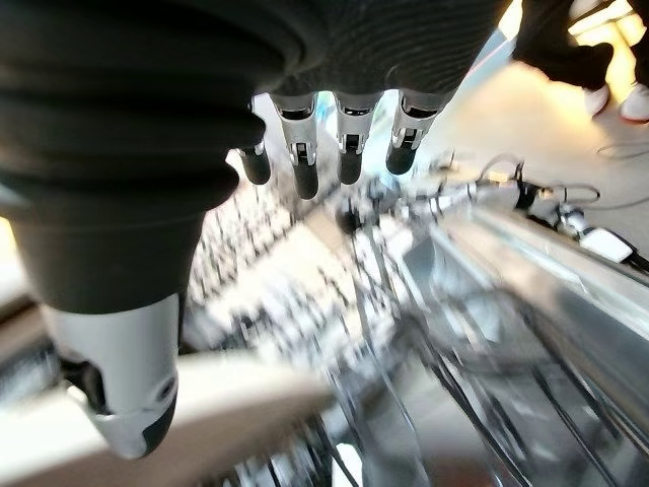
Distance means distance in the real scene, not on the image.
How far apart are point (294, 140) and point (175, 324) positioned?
9.1cm

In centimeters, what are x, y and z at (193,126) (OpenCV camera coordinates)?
(-1.8, -2.0, 5.0)

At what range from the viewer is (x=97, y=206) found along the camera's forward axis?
0.159ft

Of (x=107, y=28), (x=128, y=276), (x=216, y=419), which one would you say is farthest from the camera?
(x=216, y=419)

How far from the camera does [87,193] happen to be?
0.155ft

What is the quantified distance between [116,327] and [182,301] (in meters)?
0.014

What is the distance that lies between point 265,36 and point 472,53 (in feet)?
0.149

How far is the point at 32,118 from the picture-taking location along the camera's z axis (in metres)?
0.039

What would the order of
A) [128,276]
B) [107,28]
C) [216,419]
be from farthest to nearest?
[216,419], [128,276], [107,28]

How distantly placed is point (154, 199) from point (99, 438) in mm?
139

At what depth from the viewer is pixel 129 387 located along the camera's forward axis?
0.237 feet

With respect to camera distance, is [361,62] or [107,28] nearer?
[107,28]

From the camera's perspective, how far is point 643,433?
132mm

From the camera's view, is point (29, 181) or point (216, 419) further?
point (216, 419)

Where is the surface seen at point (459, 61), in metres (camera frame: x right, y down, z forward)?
(0.032, -0.042, 0.069)

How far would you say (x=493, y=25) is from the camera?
0.199 feet

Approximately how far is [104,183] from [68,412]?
0.487ft

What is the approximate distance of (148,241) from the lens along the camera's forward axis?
0.057 meters

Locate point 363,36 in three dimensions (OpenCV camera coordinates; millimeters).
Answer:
(10, -40, 59)

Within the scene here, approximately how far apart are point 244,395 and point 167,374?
0.371ft

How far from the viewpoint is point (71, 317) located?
0.059 m

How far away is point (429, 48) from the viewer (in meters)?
0.064

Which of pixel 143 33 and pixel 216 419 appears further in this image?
pixel 216 419
